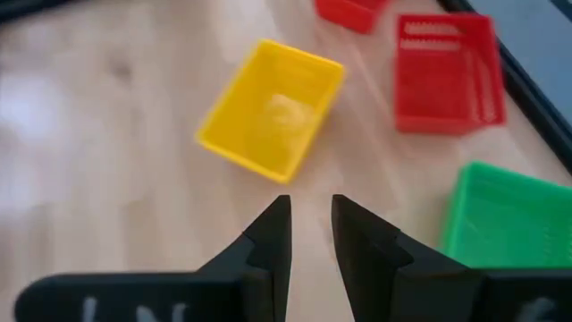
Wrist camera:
Query: Which way should the end effector shift to line up with the yellow basket at (269, 113), left or right?
Result: left
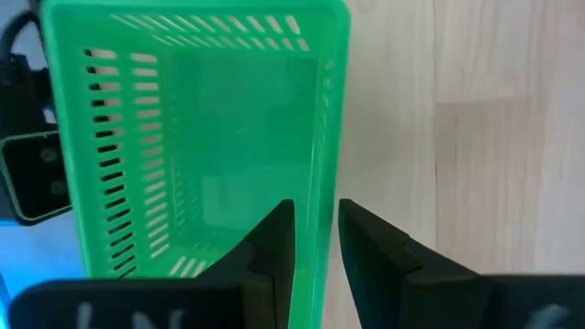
Query: Which way should the end effector shift to line up with the green basket at (197, 82), left or right?
Result: left
